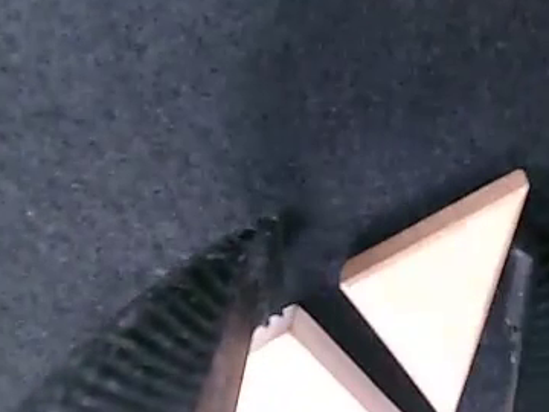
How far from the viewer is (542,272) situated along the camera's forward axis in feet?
0.351

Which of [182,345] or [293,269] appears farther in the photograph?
[293,269]

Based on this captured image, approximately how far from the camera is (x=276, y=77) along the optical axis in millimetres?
111

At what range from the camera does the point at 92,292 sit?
0.139 m

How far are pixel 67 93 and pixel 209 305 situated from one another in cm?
4.5

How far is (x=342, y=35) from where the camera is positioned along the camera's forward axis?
0.346 feet

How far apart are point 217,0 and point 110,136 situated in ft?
0.104

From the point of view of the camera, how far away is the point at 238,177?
0.397ft

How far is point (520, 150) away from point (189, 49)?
0.056 metres

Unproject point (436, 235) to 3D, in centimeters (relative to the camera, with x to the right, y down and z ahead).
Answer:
(2.7, 0.5, 11.3)

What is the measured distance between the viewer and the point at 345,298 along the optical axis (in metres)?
0.128

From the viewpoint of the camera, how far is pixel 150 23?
4.36 inches

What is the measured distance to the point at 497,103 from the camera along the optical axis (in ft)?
0.347

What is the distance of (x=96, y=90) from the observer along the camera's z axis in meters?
0.118

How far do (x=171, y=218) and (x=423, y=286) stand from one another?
0.046 meters

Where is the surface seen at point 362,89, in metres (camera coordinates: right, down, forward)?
(0.014, -0.019, 0.109)

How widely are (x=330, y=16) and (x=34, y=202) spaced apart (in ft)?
0.215

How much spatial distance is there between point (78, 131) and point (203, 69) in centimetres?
2.6

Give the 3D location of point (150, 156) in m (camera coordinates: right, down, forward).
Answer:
(-0.022, -0.009, 0.122)

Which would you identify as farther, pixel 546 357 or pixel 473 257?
pixel 473 257
